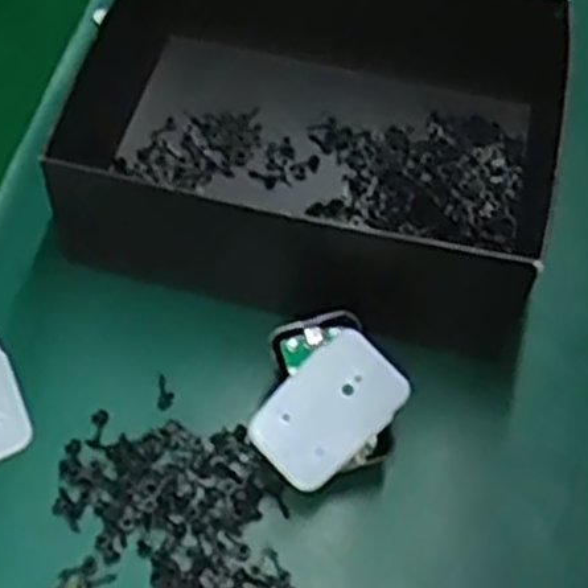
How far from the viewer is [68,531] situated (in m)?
0.449

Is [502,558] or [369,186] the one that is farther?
[369,186]

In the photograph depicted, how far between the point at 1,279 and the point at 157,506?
14.5 cm

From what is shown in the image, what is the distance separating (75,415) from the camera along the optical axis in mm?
481

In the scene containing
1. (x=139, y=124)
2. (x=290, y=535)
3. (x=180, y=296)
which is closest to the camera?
(x=290, y=535)

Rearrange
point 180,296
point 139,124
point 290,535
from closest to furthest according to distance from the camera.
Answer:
point 290,535 → point 180,296 → point 139,124

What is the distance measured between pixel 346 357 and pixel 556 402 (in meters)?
0.116

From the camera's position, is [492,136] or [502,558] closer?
[502,558]

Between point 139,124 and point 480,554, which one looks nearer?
point 480,554

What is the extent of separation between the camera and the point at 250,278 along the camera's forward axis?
19.61 inches

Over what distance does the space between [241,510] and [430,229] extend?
0.170 meters

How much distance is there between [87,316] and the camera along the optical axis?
512 mm

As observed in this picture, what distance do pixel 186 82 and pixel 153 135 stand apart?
0.046 m

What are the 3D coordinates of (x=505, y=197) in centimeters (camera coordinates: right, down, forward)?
(11.7, -5.4, 55.7)

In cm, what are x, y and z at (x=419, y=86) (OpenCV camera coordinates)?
(7.5, -12.4, 59.8)

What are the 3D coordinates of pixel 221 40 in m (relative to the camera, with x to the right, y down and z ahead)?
(-0.045, -0.156, 0.609)

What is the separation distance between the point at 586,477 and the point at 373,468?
3.93 inches

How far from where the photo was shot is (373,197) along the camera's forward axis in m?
0.553

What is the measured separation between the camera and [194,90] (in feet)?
1.955

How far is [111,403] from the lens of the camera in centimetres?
48.5

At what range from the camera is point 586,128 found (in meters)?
0.567

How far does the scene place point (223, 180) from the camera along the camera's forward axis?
1.842ft

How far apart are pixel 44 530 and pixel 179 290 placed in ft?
0.451
